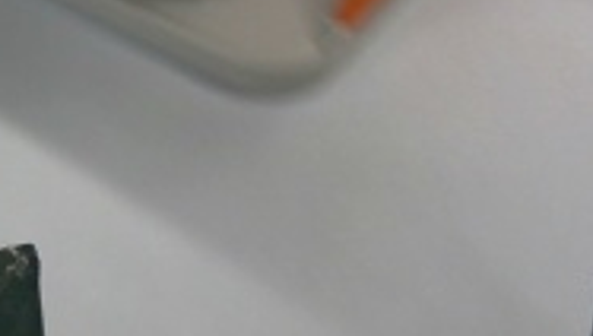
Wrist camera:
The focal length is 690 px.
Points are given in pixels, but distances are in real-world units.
* **straight-line distance the spot at pixel 207,4 to the spot at pixel 350,125:** 6.7 cm
* **straight-line distance the spot at pixel 540,305 to the spot at pixel 350,261:** 4.7 cm
* **straight-line distance the spot at pixel 299,4 to the spot at pixel 515,312:** 12.2 cm
* **the spot at pixel 515,312 depth value:** 16.6 cm
* **the spot at pixel 299,4 camera depth:** 23.4 cm
